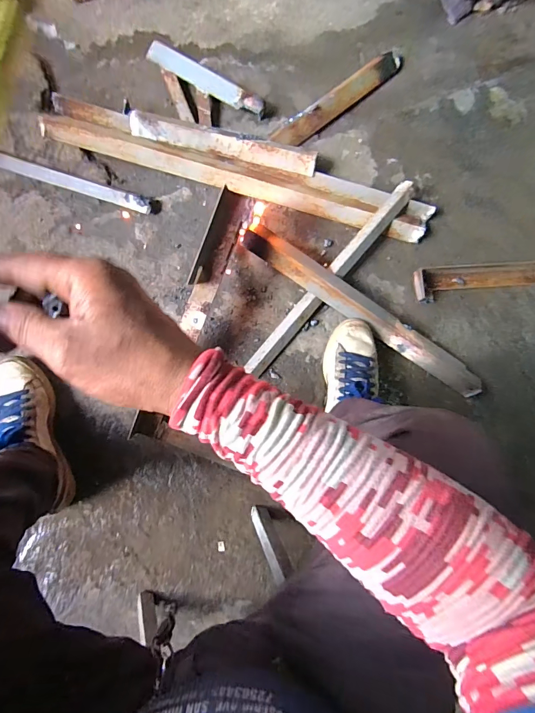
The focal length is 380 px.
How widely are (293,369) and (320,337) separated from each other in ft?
0.274

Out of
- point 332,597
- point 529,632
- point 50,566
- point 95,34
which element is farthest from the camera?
point 95,34

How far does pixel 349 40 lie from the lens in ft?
2.713

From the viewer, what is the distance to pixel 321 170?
79.0cm

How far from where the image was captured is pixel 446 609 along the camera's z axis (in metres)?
0.187

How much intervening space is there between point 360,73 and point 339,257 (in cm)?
41.8

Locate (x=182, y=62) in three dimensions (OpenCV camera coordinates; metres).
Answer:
(-0.175, -0.604, 0.781)

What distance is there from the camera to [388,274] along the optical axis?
0.792 m

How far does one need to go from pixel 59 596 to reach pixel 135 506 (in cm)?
20.6

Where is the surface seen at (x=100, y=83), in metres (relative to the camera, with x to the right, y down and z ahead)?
(-0.348, -0.569, 0.794)

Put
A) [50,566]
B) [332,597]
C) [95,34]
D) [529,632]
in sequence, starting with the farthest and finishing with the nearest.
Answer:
1. [95,34]
2. [50,566]
3. [332,597]
4. [529,632]

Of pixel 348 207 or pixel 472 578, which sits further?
pixel 348 207

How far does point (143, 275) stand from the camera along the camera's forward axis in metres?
0.748

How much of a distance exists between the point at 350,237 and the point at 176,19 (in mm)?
598

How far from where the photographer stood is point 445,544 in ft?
0.615

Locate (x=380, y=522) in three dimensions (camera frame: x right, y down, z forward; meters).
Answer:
(0.058, 0.085, 0.195)

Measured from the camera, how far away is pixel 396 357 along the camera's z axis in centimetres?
76.1

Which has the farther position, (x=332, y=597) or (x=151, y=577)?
(x=151, y=577)

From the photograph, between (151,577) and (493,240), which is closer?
(151,577)

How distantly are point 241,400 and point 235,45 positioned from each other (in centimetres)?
92.1

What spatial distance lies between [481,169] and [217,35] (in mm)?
638

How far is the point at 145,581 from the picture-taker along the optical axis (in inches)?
28.12

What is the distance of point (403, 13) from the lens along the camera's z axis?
850 millimetres
